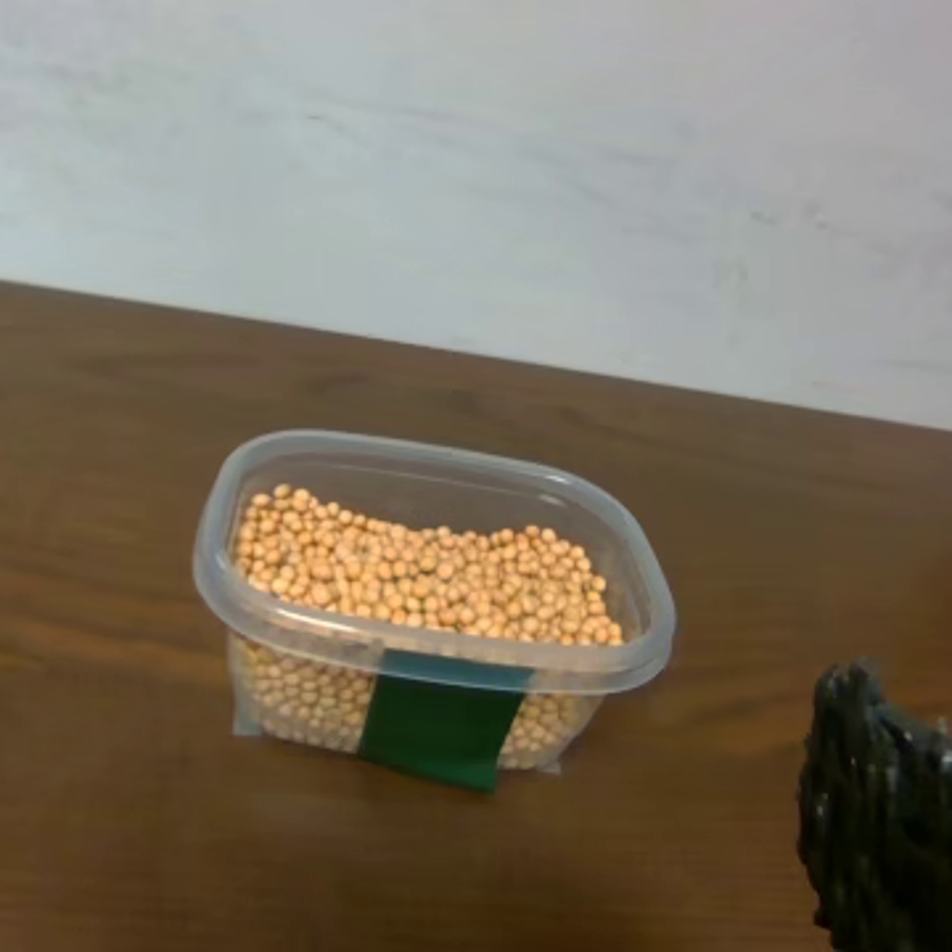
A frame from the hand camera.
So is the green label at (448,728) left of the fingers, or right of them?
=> Right, judging by the image.
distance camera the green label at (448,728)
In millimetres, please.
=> It's about 278 mm away.
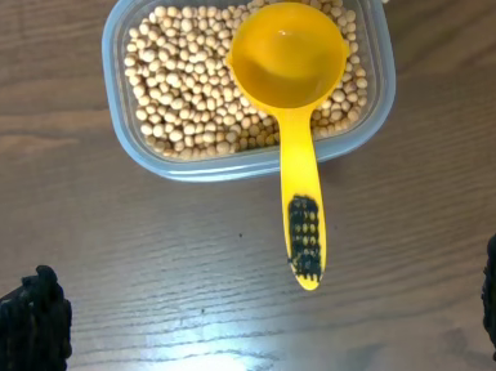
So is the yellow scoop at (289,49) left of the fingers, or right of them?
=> Right, judging by the image.
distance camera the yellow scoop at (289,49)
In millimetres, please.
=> It's about 249 mm away.
